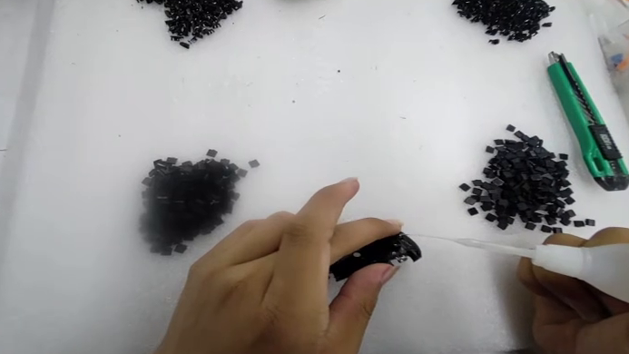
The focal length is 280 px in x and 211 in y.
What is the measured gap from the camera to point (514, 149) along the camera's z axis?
8.01 inches

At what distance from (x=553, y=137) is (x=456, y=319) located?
0.176 m

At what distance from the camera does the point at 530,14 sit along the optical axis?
0.734 ft

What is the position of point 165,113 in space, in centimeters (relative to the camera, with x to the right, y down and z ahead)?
(-9.8, -5.4, 17.6)

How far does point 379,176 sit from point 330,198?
0.073 m

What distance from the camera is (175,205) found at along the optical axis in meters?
0.156

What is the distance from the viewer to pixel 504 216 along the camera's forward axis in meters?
0.192

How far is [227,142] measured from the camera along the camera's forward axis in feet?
0.582

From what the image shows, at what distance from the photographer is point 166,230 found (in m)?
0.157

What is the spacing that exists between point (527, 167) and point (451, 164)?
0.157 ft

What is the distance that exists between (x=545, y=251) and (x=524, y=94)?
158 millimetres

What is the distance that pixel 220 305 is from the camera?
11.1 centimetres

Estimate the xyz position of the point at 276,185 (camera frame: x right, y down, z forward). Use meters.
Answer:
(-0.025, 0.007, 0.177)

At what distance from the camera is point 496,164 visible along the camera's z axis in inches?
7.77

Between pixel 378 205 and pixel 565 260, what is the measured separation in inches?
3.50

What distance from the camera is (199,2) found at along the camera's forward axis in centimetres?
18.6

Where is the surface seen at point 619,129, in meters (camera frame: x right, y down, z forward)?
(0.228, -0.047, 0.225)
